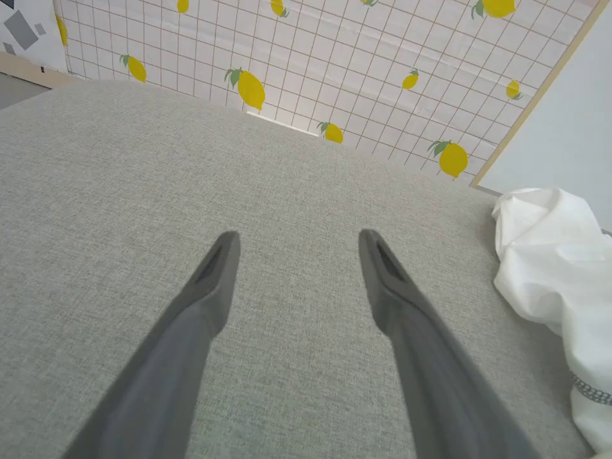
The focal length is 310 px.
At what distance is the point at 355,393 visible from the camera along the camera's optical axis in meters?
0.162

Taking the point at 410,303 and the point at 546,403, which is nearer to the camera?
the point at 410,303

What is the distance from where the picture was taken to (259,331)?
0.170 metres

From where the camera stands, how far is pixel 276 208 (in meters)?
0.247

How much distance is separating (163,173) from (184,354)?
0.209 m

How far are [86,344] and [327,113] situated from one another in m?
0.820

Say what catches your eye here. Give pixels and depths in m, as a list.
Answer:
- crumpled white shirt [581, 299]: 0.211 m
- grey cloth-covered table [40, 210]: 0.185 m
- lemon-patterned wall [326, 58]: 0.761 m

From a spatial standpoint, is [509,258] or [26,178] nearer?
[26,178]

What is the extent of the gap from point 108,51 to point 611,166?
5.197 ft

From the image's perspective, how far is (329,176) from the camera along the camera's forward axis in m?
0.306

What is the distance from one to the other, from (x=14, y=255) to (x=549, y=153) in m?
1.302

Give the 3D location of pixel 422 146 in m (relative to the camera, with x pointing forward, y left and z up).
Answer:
(0.871, -0.319, 0.231)

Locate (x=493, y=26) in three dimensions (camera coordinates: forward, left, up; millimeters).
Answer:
(675, -411, 446)

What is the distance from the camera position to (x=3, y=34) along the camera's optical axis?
824 mm

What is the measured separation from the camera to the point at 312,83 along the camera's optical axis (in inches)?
31.63

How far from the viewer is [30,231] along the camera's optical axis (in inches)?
6.80

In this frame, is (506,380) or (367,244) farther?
(506,380)

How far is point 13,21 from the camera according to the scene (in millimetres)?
795
